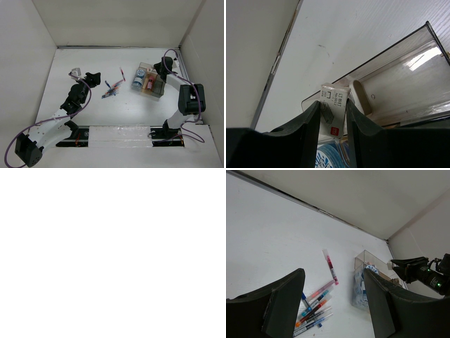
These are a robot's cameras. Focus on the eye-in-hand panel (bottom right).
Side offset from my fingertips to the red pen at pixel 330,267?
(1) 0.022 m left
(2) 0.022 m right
(1)

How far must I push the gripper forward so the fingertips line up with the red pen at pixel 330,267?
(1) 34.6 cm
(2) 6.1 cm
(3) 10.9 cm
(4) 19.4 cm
(4)

